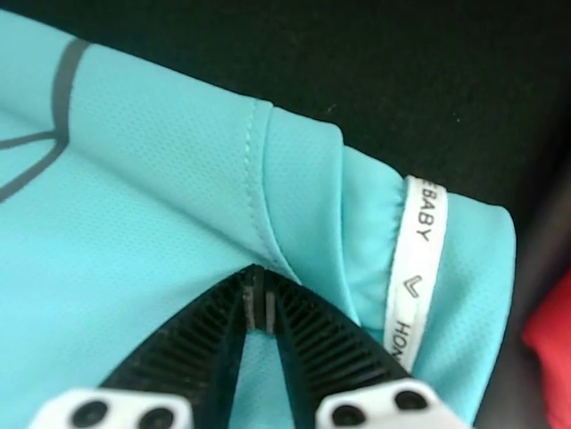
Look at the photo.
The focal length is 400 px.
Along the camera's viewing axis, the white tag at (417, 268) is 11.0 centimetres out.
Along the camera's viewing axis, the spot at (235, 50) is 11.7 centimetres out.
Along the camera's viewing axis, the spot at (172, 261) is 12.2 centimetres out.
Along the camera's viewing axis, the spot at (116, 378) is 8.3 centimetres out.
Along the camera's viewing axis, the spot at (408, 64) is 11.9 centimetres out.
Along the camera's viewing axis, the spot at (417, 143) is 12.2 centimetres out.
